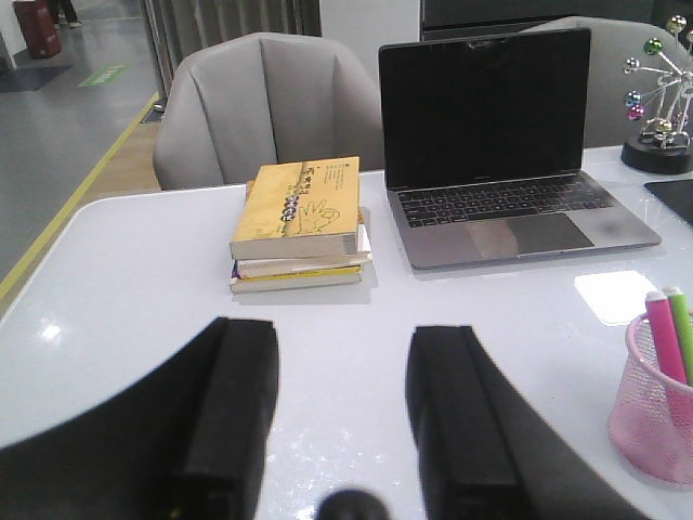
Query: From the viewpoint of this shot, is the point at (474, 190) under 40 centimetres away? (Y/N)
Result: N.
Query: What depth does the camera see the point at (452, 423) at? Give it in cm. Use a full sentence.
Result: Relative to the camera, the point at (452, 423) sits at a depth of 8.3 centimetres.
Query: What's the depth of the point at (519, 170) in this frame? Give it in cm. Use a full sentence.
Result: The depth of the point at (519, 170) is 80.2 centimetres.
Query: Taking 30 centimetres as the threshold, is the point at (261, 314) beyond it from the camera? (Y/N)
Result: Y.
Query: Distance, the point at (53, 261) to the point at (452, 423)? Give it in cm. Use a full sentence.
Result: Measured in 3D, the distance from the point at (53, 261) to the point at (452, 423) is 74.1 centimetres.
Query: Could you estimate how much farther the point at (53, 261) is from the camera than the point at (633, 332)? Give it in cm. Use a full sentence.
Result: Along the optical axis, the point at (53, 261) lies beyond the point at (633, 332) by 30.9 centimetres.
